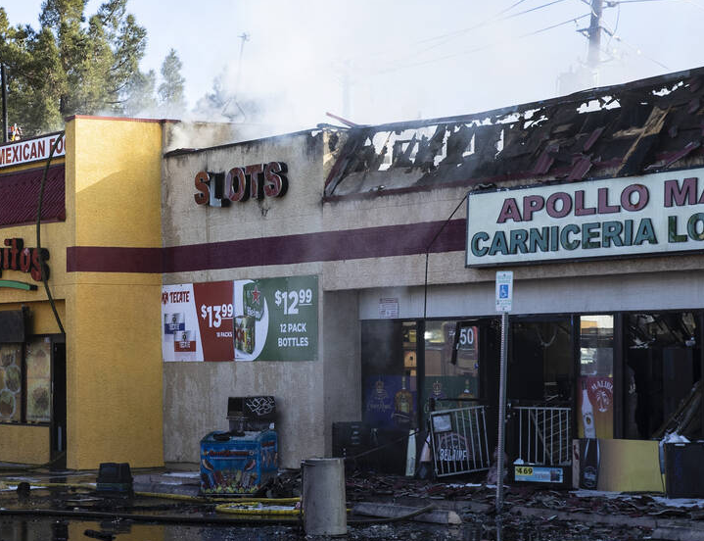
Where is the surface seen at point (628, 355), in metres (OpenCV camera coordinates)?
(3.70, 1.14, 19.99)

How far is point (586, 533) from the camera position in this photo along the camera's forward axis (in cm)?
1606

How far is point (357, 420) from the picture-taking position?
2391cm

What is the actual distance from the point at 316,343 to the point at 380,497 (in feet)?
15.3

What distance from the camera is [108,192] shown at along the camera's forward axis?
88.1 ft

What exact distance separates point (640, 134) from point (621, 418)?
12.5ft

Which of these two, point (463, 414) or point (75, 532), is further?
point (463, 414)

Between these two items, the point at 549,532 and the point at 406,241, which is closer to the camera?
the point at 549,532

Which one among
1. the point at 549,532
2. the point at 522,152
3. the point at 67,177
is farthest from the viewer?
the point at 67,177

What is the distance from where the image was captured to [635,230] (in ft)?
62.7

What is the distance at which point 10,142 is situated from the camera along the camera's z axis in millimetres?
29774

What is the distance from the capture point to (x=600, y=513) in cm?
1747

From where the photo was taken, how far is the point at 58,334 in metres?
27.4

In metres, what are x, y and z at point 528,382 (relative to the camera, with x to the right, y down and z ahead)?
(2.54, 1.62, 21.46)

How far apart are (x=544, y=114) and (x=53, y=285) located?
34.0 feet

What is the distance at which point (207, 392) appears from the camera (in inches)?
1033

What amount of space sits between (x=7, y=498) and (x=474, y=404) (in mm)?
6995

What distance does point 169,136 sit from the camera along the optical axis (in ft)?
89.8

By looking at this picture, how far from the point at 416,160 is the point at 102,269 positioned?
6.74 metres

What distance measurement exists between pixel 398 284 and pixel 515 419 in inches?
115

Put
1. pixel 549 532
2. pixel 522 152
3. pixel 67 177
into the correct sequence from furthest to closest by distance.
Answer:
pixel 67 177 → pixel 522 152 → pixel 549 532

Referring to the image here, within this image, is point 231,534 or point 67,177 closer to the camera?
point 231,534

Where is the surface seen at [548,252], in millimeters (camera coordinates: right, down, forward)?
(2677, -248, 20222)
